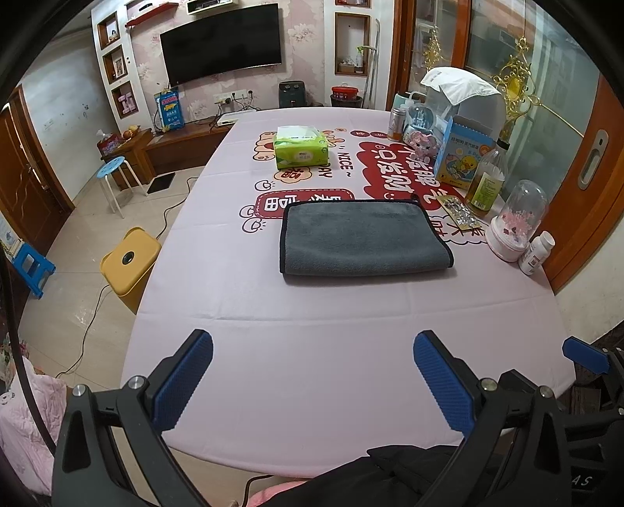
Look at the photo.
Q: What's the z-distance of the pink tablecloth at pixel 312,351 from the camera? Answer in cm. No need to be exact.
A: Depth: 32 cm.
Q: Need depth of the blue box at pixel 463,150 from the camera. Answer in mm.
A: 462 mm or so.
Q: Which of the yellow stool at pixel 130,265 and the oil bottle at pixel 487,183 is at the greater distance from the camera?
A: The yellow stool is the more distant one.
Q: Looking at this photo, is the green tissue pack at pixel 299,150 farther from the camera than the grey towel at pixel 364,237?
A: yes
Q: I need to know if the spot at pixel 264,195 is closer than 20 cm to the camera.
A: no
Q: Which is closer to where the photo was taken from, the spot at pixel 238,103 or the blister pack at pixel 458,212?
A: the blister pack at pixel 458,212
